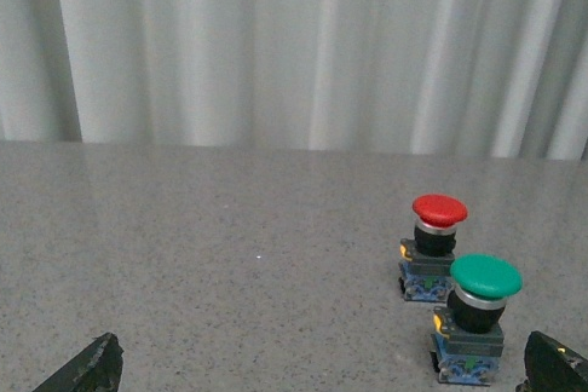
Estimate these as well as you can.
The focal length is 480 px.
Operator: how much do we shift the wrist sideways to center the fingers on the green-capped button
A: right 11 centimeters
B: left 11 centimeters
Robot: A
Operator: The green-capped button: still ahead of the fingertips after they advance 22 centimeters in the direction they face?
A: Yes
B: No
Robot: B
